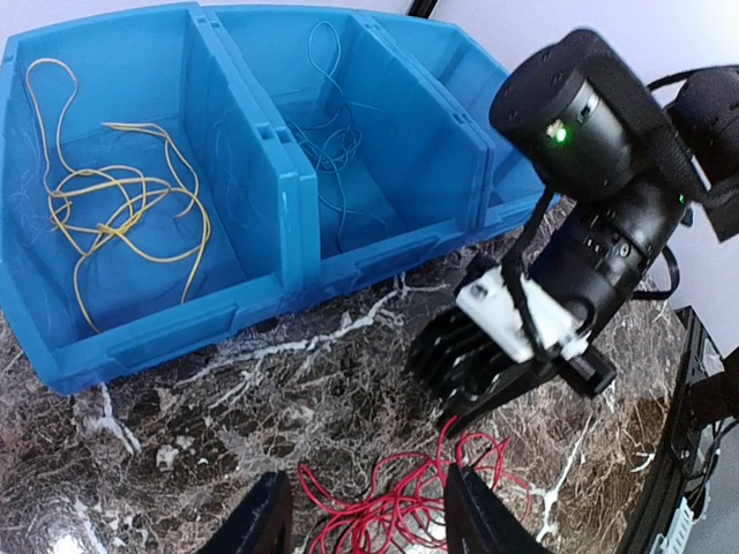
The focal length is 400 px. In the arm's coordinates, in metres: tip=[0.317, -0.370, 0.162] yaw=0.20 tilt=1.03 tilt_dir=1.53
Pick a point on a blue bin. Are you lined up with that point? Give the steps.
Blue bin: at (157, 66)
Spot straight below the gripper: (278, 494)
Error right in the picture ≈ -0.146 m
Error up in the picture ≈ 0.281 m
Picture right, in the arm's axes = (cos(yaw), sin(yaw)) = (cos(0.20), sin(0.20)) = (0.980, 0.199)
Picture up, in the arm's axes = (-sin(yaw), cos(yaw)) = (-0.199, 0.980)
Move = error right · picture right + error up · picture up = -0.146 · (0.980, 0.199) + 0.281 · (-0.199, 0.980) = (-0.199, 0.246) m
Goal = tip + move = (0.317, -0.370) + (-0.199, 0.246) = (0.118, -0.124) m
Length of the move = √((-0.199)² + 0.246²) = 0.316 m
Lined up (within 0.02 m)? 0.316 ≥ 0.02, so no
